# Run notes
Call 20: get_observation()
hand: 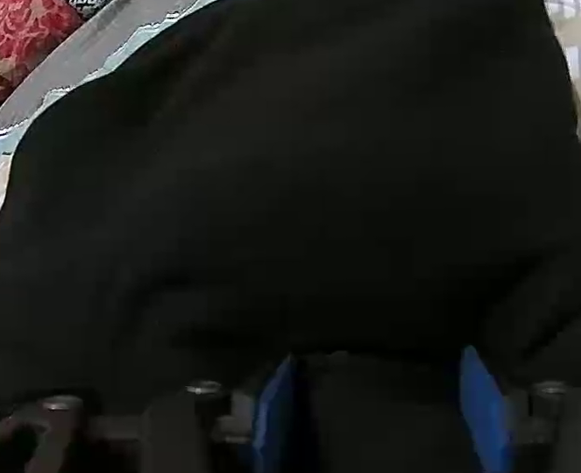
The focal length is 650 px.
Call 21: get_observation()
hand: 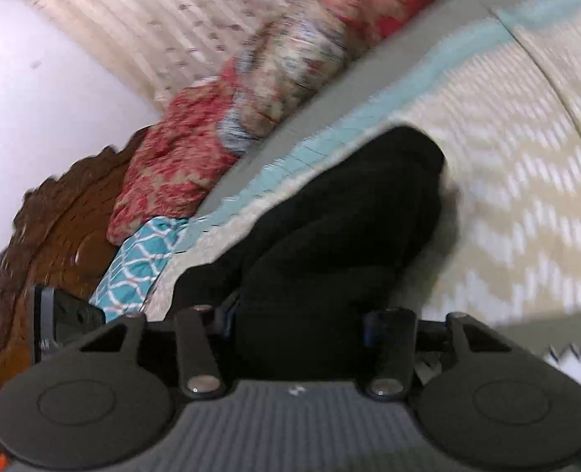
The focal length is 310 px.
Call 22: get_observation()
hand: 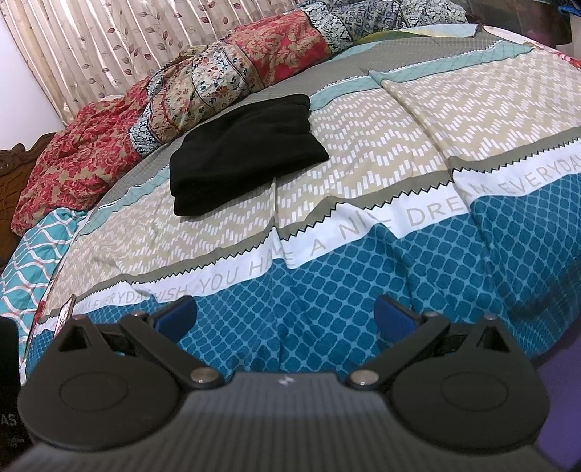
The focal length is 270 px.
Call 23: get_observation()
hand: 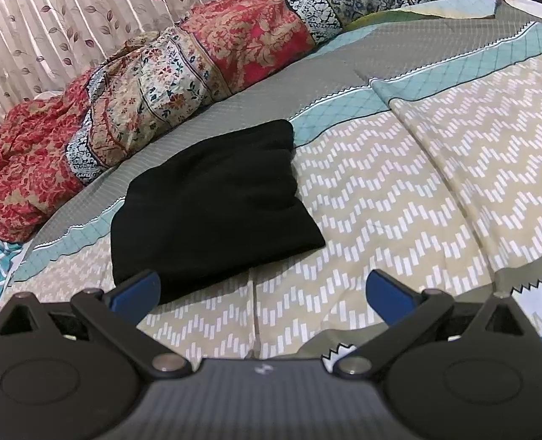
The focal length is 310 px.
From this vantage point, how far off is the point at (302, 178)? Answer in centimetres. 34.3 cm
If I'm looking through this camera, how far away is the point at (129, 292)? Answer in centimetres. 10.1 cm
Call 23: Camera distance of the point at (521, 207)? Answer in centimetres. 18.7 cm
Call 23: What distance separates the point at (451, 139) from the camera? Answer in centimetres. 26.9 cm
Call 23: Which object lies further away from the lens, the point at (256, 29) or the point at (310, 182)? the point at (256, 29)
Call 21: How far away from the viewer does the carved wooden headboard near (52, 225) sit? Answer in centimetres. 94.1 cm
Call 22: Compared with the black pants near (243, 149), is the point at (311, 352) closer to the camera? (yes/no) yes
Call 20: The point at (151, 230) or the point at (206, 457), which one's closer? the point at (206, 457)
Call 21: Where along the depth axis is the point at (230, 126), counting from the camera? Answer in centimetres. 75.0 cm
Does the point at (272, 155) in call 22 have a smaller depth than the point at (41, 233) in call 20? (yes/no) no
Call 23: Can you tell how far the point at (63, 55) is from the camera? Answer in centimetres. 97.9 cm
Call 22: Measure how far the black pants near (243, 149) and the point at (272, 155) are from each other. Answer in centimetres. 4.2 cm
